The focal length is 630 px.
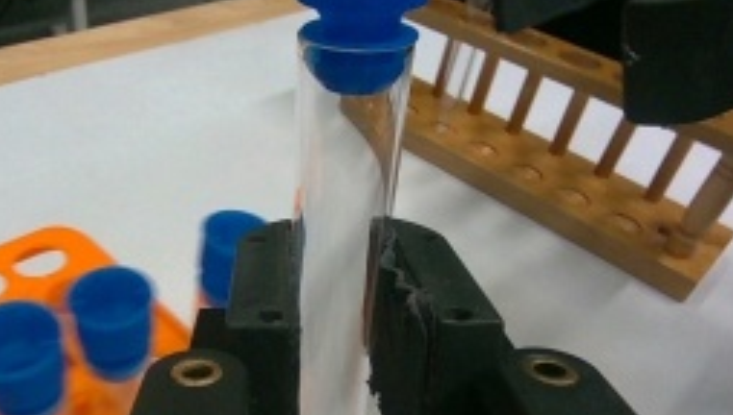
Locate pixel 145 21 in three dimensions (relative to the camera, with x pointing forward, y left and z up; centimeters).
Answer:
(55.4, 19.9, 16.8)

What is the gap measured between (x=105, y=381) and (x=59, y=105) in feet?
1.059

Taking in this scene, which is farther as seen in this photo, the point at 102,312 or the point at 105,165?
the point at 105,165

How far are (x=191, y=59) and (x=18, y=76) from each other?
128 millimetres

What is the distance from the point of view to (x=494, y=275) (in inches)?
12.89

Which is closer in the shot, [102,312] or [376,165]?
[376,165]

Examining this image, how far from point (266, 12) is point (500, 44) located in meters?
0.333

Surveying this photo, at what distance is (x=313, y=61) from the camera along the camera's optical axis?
2.66 inches

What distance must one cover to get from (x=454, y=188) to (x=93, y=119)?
0.224 metres

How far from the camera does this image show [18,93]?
1.249ft

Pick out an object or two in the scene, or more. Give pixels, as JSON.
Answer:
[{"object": "clear test tube", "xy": [339, 283]}]

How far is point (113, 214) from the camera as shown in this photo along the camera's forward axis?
0.306 metres

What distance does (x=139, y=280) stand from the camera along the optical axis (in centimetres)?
11.5

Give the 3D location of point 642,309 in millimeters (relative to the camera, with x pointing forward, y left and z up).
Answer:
(328, -134, -51)

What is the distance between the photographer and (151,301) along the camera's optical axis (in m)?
0.111

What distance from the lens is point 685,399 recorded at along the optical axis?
0.285 metres

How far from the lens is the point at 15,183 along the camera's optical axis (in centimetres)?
31.0

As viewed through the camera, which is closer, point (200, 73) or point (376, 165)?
point (376, 165)
